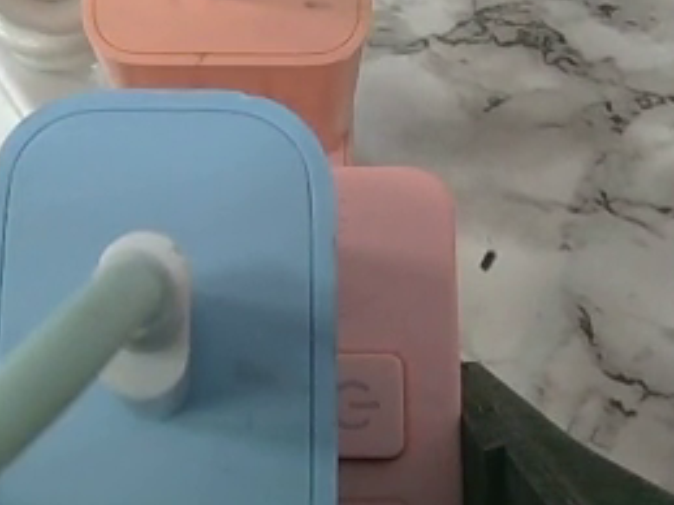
<question>Next, the distance between the surface at (206, 63) and the surface at (287, 222). Use meters. Answer in JSON.</question>
<answer>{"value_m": 0.058}</answer>
<question>Give me the range from the camera to the surface at (209, 381). Use meters. Answer in JSON.</question>
<answer>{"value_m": 0.092}</answer>
<question>What's the camera's distance to the surface at (206, 63) in meters? Answer in JSON.</question>
<answer>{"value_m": 0.146}</answer>
<question>So how far away from us is the surface at (305, 433) in this picture in meters? Answer in JSON.</question>
<answer>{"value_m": 0.092}</answer>
<question>Give me the depth of the surface at (3, 74). Use meters. Answer in JSON.</question>
<answer>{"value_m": 0.229}</answer>
<question>Which object lies further away from the lens, the surface at (32, 253) or the surface at (612, 417)? Answer in JSON.</question>
<answer>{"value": "surface at (612, 417)"}</answer>
<question>Depth of the surface at (287, 222) from the viewer in meters? Answer in JSON.</question>
<answer>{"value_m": 0.096}</answer>
